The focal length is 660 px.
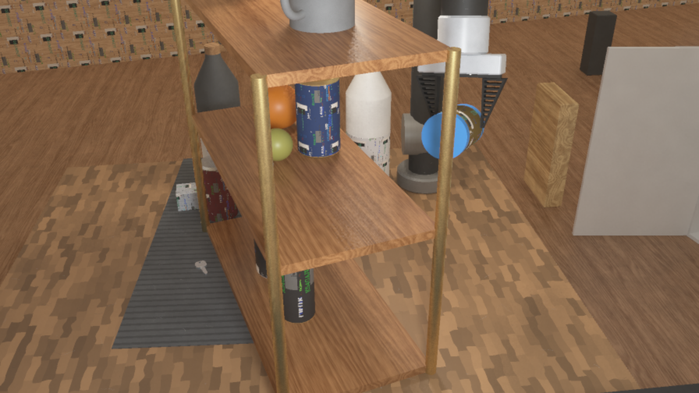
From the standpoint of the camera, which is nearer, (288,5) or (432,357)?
(288,5)

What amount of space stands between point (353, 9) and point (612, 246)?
1815mm

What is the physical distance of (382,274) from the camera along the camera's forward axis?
1.149m

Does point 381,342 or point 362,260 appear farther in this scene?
point 362,260

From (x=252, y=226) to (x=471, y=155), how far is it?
846 mm

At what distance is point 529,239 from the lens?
4.075 ft

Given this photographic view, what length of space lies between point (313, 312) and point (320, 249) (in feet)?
0.853

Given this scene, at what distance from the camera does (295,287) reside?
0.975 meters

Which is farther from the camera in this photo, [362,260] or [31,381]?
[362,260]

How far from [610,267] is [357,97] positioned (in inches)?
52.87

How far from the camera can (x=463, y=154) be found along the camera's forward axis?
1562 millimetres

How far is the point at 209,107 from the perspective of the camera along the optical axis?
1298mm

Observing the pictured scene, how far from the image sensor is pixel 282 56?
69.3cm

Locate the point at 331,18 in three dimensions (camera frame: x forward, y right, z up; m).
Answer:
(0.763, -0.020, 0.207)

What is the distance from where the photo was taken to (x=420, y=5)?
4.129ft

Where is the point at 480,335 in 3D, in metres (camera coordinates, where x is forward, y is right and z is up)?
(1.011, 0.201, -0.214)

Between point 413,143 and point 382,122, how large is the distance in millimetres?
111

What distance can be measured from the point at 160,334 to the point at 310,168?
34.9 centimetres

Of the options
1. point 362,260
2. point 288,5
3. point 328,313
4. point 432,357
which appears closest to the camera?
point 288,5

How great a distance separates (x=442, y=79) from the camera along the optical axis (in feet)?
4.342

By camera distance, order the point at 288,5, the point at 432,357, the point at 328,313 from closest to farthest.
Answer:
1. the point at 288,5
2. the point at 432,357
3. the point at 328,313

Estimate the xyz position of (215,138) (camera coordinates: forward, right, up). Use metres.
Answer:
(1.065, -0.216, 0.094)

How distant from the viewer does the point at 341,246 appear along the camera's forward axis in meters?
0.790
